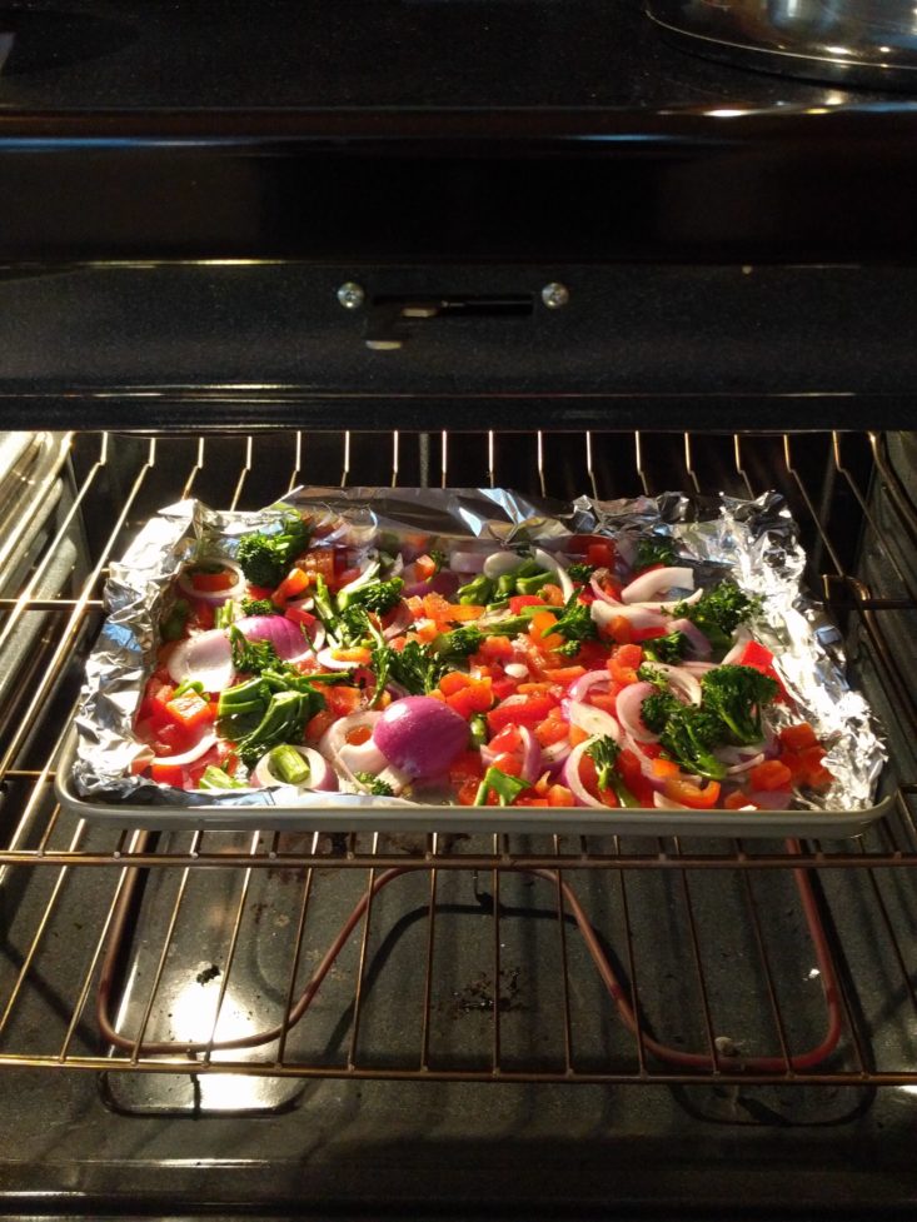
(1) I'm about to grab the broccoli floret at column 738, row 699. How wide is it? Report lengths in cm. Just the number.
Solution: 4.6
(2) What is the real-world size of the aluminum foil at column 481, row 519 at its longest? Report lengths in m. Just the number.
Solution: 0.454
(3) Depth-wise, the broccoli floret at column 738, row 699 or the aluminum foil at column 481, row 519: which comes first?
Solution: broccoli floret
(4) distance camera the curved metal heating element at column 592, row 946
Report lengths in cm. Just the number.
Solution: 101.1
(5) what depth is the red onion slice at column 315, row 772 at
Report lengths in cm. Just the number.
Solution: 99.8
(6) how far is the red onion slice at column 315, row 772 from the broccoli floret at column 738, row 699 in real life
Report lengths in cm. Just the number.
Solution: 24.3
